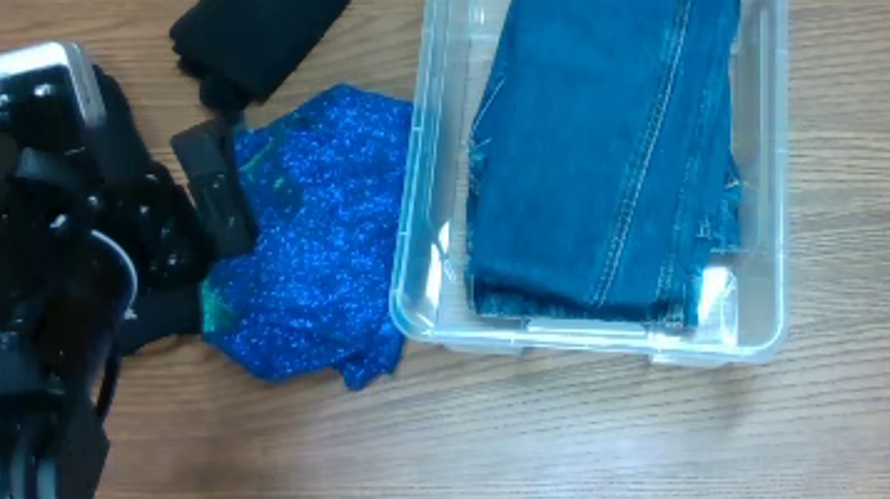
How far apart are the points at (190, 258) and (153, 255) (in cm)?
1.8
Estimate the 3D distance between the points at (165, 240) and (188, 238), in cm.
1.1
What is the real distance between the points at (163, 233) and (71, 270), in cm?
5.7
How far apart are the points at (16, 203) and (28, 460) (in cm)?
9.7
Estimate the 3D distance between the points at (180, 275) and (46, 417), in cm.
15.0
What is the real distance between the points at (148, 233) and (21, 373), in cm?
12.4
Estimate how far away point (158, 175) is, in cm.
53.5
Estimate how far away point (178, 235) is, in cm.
55.0
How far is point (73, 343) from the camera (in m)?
0.47
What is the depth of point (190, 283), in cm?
56.4
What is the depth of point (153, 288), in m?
0.56
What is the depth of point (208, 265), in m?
0.56
